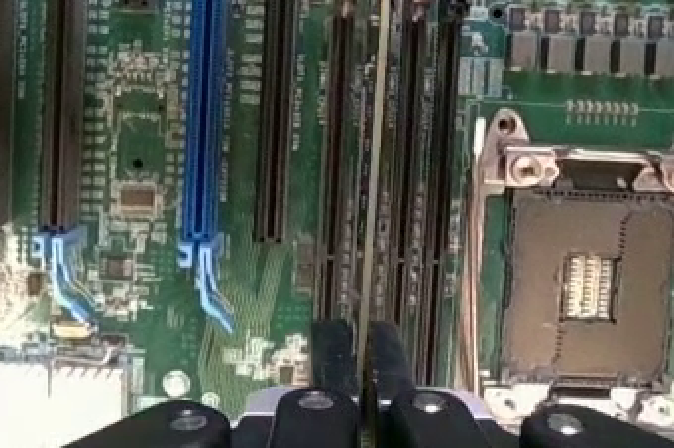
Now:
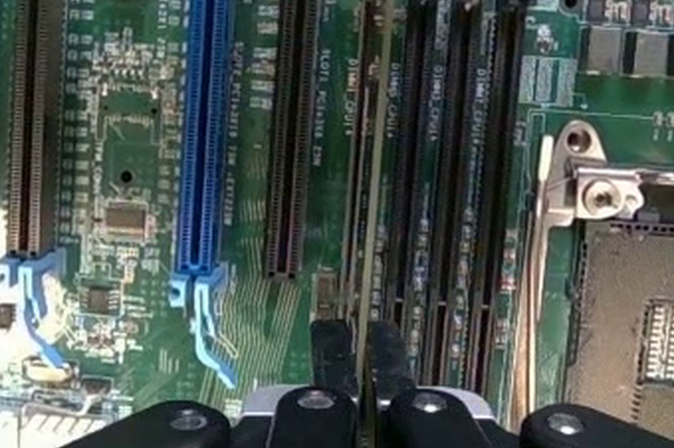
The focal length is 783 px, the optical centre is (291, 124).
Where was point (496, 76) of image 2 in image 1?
[440, 74]
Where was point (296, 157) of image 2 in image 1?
[280, 143]
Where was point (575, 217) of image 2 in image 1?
[506, 186]
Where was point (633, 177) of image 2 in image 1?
[550, 153]
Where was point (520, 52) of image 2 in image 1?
[458, 54]
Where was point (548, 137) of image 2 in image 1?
[481, 122]
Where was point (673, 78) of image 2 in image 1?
[579, 73]
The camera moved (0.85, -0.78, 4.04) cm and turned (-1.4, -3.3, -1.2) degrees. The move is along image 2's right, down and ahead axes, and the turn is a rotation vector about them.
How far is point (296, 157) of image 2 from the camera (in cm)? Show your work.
Same point in image 1: (280, 143)
Lens distortion: small
Without the rotation = (280, 143) rotated by (1.4, 3.3, 1.2) degrees = (325, 124)
Shift in y = 124 − 157 = -33 px
Pixels from centre = 124 − 124 = 0 px
Depth = (focal length × move down − pixels from centre × move ahead) ÷ shift = (783 × (-0.78) − 0 × 4.04) ÷ (-33) = (-610.74 − 0) ÷ (-33) = -610.74 ÷ (-33) = 18.5 cm
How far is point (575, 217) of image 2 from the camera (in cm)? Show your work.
Same point in image 1: (506, 186)
Lens distortion: small
Without the rotation = (506, 186) rotated by (1.4, 3.3, 1.2) degrees = (554, 173)
Shift in y = 173 − 217 = -44 px
Pixels from centre = 173 − 124 = 49 px
Depth = (focal length × move down − pixels from centre × move ahead) ÷ shift = (783 × (-0.78) − 49 × 4.04) ÷ (-44) = (-610.74 − 197.96) ÷ (-44) = -808.7 ÷ (-44) = 18.4 cm
